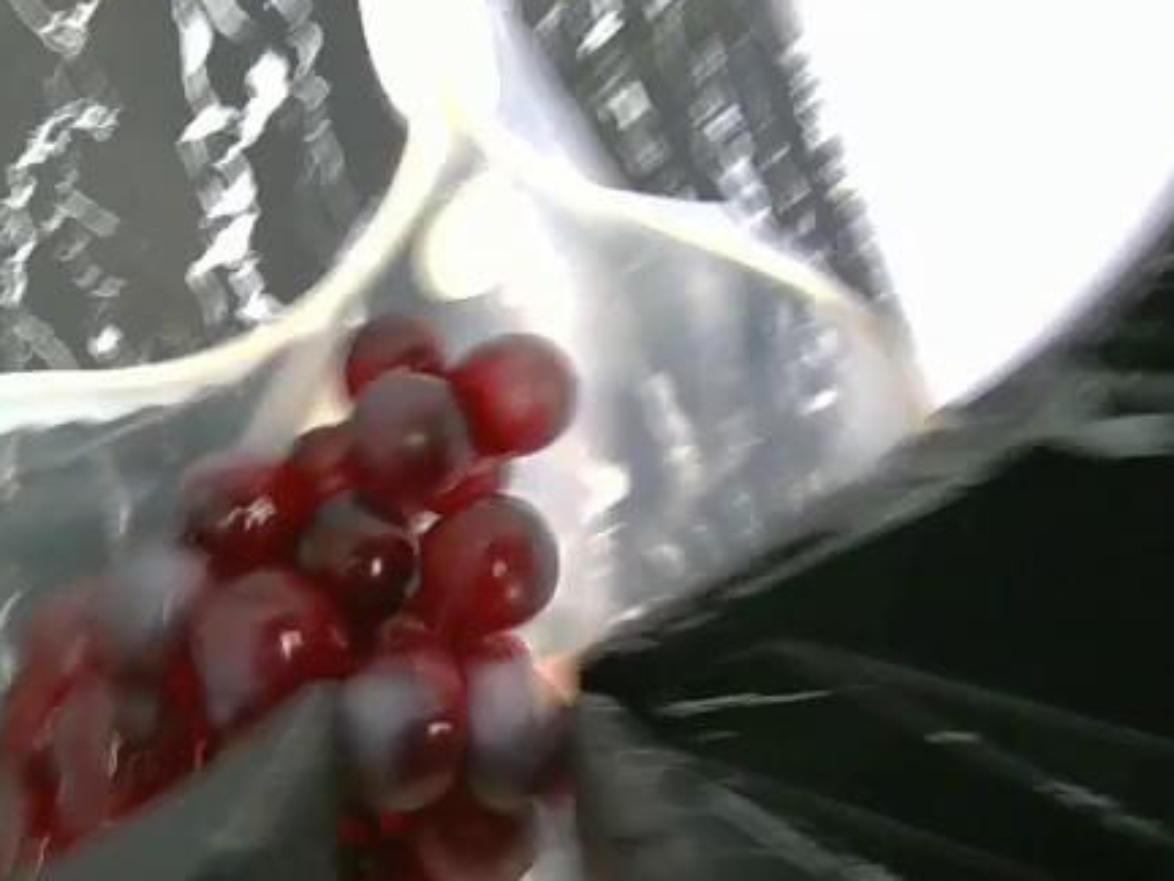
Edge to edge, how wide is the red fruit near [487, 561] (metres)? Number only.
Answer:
0.023
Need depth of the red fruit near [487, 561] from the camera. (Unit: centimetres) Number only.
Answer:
14.6
